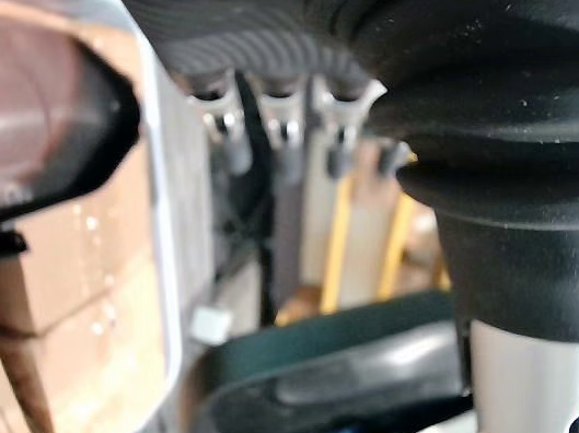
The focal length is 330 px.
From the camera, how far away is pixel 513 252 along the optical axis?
6.7cm

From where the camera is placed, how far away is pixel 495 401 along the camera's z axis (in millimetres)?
85

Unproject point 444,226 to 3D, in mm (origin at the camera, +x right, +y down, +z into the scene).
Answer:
(36, 3, 77)

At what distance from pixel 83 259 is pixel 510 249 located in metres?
0.347

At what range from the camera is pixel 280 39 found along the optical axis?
0.305 feet

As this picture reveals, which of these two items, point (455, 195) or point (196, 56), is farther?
point (196, 56)

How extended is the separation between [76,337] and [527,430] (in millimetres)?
370

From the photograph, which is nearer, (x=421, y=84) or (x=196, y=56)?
(x=421, y=84)

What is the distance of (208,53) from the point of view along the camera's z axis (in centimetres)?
10.0

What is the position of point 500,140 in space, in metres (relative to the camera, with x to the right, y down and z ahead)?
(0.036, -0.013, 0.057)

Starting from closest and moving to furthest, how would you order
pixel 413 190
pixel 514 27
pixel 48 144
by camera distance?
pixel 514 27, pixel 413 190, pixel 48 144

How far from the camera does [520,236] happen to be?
64mm

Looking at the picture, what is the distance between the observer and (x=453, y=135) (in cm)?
6.0

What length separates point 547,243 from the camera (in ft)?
0.203

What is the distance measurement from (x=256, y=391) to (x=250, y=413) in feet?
0.071

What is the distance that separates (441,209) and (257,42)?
0.066 m

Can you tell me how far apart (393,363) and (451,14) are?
0.656 ft

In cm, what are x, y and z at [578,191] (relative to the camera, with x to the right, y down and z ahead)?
(4.6, -0.4, 5.2)

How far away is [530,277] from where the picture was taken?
0.219 feet

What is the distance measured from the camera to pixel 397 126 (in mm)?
71

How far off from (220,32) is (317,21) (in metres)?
0.030

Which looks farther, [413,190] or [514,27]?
[413,190]

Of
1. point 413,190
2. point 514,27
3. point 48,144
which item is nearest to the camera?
point 514,27
